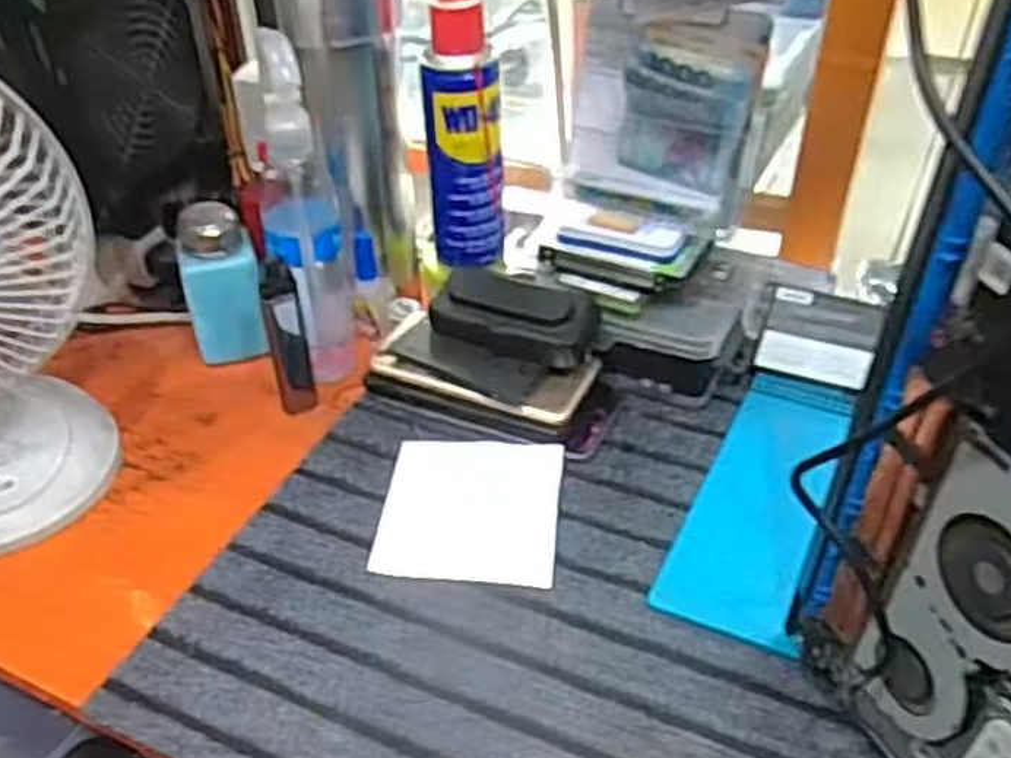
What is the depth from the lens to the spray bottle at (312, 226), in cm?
59.7
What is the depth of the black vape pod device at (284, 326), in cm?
61.8
